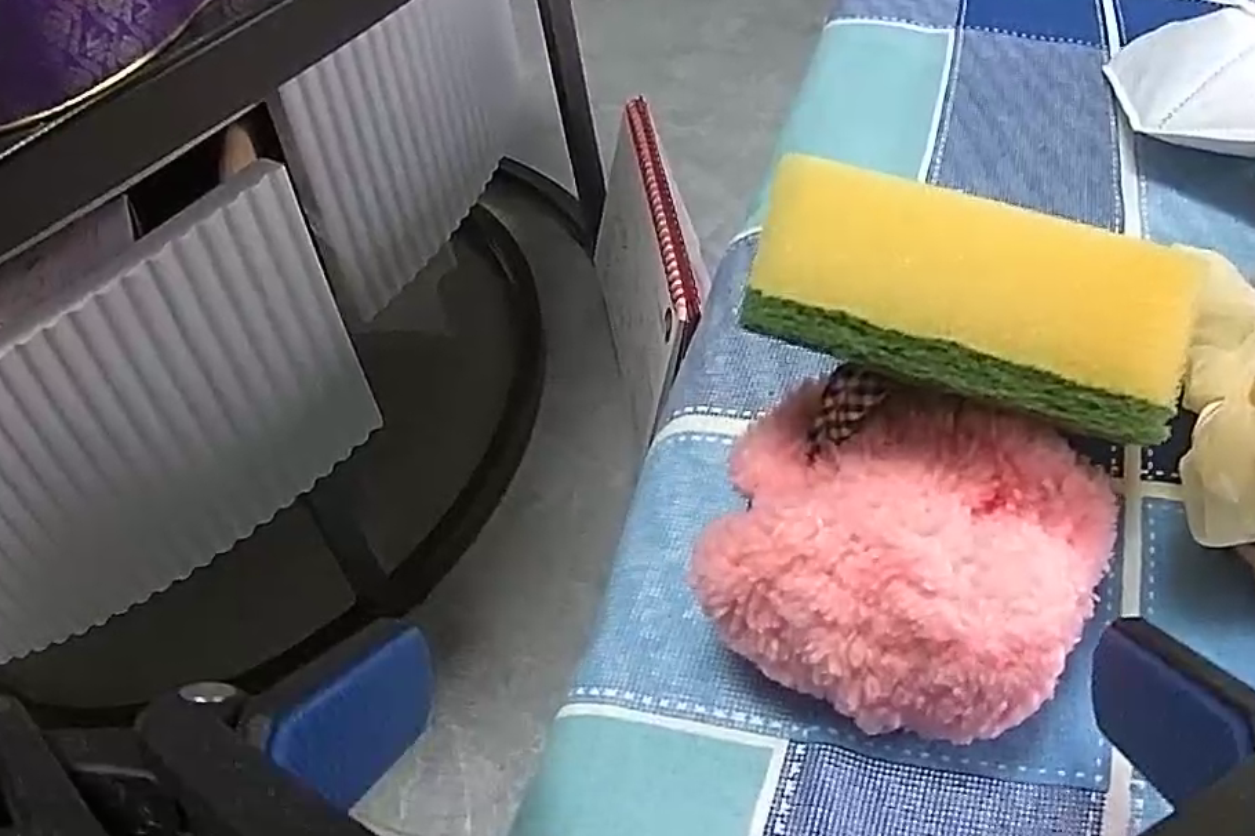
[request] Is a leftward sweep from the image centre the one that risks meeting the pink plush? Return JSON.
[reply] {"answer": "no"}
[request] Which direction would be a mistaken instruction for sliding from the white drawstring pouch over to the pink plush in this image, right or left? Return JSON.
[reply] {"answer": "right"}
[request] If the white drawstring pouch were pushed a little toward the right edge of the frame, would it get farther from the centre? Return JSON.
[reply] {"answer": "yes"}
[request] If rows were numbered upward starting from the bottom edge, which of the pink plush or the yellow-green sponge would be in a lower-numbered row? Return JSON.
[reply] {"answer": "the pink plush"}
